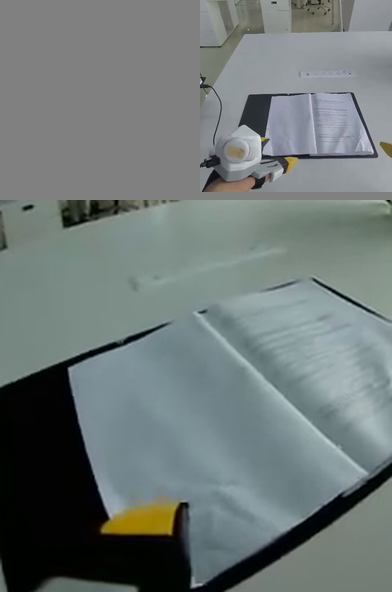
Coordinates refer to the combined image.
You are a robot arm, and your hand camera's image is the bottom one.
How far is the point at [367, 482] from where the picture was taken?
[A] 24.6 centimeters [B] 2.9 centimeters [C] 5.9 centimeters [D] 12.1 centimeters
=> [A]
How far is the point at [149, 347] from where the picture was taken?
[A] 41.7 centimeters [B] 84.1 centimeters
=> [A]
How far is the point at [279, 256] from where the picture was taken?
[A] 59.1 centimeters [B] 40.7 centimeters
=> [A]
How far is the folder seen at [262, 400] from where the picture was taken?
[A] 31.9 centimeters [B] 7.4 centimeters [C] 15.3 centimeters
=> [A]
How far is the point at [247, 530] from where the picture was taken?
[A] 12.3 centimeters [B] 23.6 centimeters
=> [B]
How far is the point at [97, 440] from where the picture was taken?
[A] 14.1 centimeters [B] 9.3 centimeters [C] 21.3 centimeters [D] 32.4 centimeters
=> [D]
